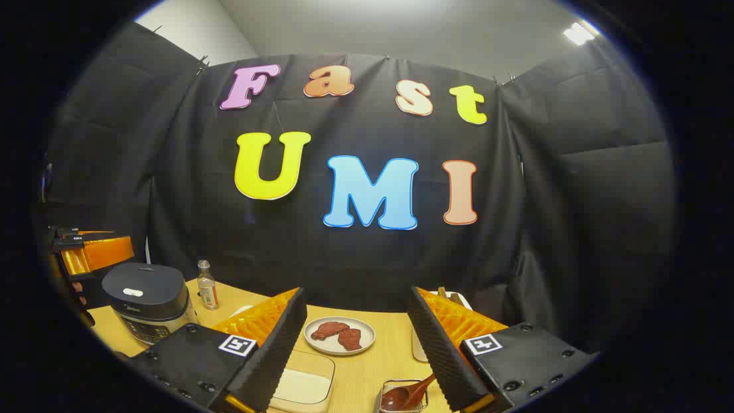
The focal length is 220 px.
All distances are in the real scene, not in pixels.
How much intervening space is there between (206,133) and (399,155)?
34.83 inches

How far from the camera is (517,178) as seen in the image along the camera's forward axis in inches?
31.73

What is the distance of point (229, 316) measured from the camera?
0.482 meters

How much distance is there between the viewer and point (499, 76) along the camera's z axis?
0.965m

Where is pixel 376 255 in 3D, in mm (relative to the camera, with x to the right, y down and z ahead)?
(38, 213, 796)

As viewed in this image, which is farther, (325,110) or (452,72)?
(452,72)

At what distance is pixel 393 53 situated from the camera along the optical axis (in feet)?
3.096

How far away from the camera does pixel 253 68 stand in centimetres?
74.4

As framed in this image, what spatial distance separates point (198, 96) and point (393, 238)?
1274 millimetres

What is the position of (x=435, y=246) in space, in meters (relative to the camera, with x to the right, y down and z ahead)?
(0.283, 0.188, 0.828)

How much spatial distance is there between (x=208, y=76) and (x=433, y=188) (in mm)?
1378

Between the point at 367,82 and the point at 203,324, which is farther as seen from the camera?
the point at 367,82

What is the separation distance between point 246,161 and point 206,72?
31.88 inches

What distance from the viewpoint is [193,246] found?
0.694 meters

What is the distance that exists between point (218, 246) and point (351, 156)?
70.4 cm

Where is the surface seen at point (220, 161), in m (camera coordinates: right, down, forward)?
(-0.620, -0.216, 0.721)

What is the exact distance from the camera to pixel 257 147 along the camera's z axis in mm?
733

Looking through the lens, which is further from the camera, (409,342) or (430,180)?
(430,180)

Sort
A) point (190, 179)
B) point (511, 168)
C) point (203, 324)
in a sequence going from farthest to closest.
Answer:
1. point (511, 168)
2. point (190, 179)
3. point (203, 324)

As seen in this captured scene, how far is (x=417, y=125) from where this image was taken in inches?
33.67

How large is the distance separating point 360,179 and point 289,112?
0.449m

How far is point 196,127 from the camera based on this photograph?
27.54 inches

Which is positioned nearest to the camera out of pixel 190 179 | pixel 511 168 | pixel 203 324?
pixel 203 324
